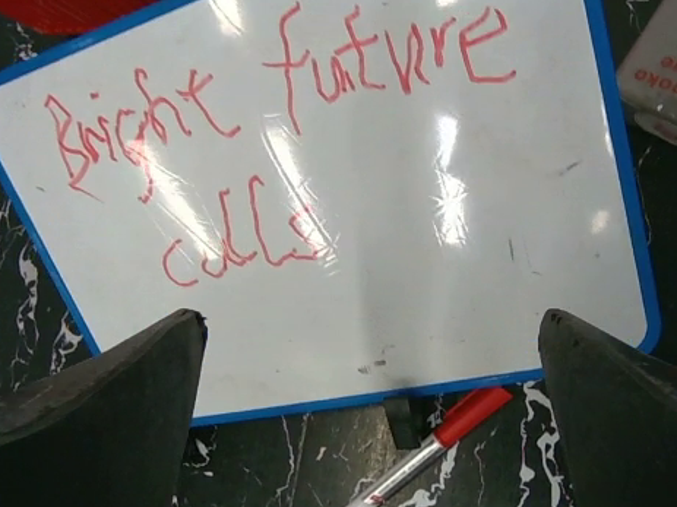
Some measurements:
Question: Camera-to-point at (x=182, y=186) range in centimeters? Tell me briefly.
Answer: 28 cm.

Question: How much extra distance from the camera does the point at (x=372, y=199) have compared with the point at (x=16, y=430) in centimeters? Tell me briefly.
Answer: by 18 cm

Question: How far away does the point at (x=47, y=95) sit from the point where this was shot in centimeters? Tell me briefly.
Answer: 29 cm from the camera.

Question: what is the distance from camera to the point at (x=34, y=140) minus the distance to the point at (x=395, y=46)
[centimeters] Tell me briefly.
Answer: Roughly 7 cm farther from the camera.

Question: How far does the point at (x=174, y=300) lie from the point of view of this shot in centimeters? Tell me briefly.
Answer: Roughly 31 cm from the viewpoint.

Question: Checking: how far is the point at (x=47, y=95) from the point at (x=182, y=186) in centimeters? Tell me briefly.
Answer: Looks like 8 cm.

